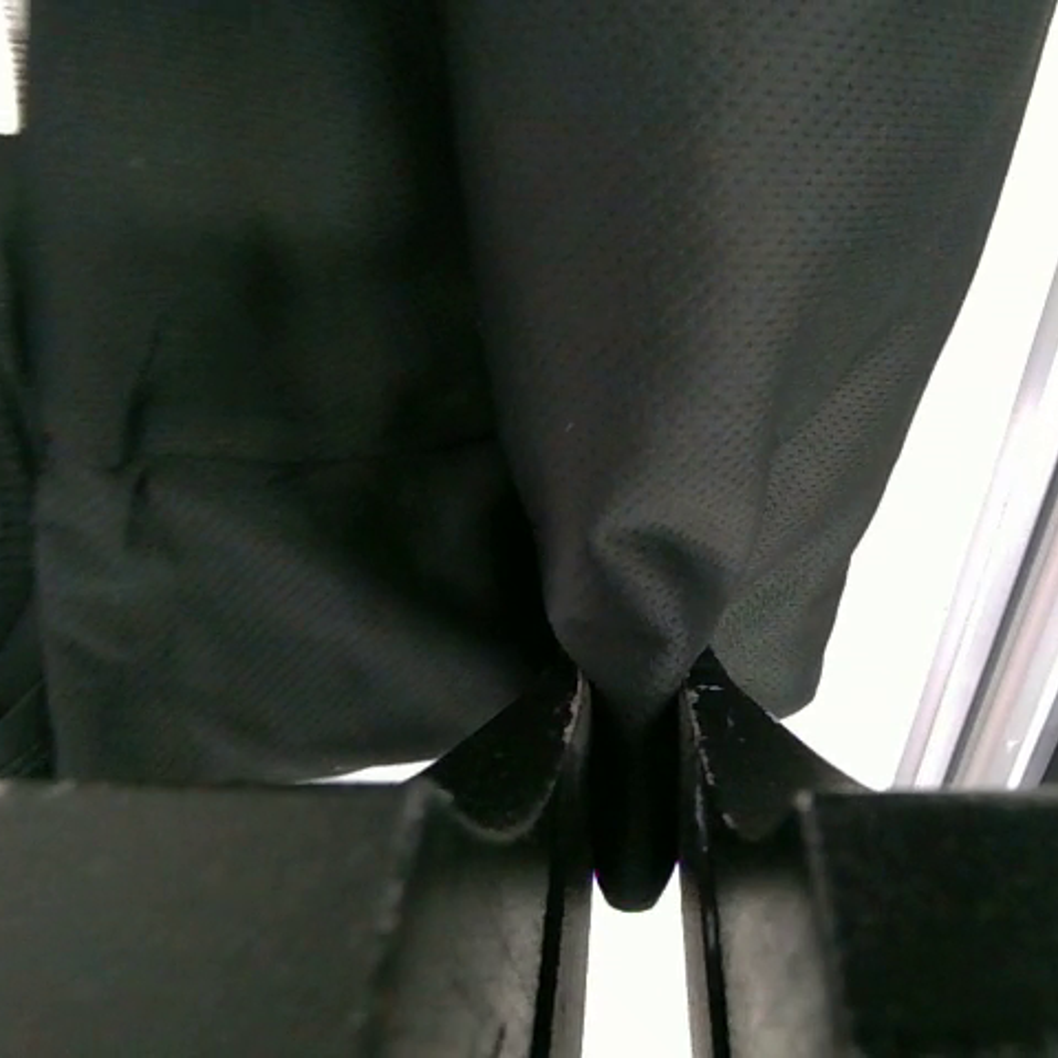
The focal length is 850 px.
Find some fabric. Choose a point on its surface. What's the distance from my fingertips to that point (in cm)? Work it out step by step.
Where the fingertips would meet: pixel (644, 626), depth ≈ 14.9 cm
Fabric: pixel (530, 402), depth ≈ 10.8 cm
Ahead = object depth - fingertip depth = 10.8 - 14.9 = -4.1 cm
Right of the fingertips ≈ -1.4 cm
Down from the fingertips ≈ -3.3 cm
Straight-line distance = √(ahead² + right² + down²) = √((-4.1)² + (-1.4)² + (-3.3)²) = 5.4 cm
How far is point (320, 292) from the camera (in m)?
0.12
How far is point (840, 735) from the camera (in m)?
0.21
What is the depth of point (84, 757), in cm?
14.9
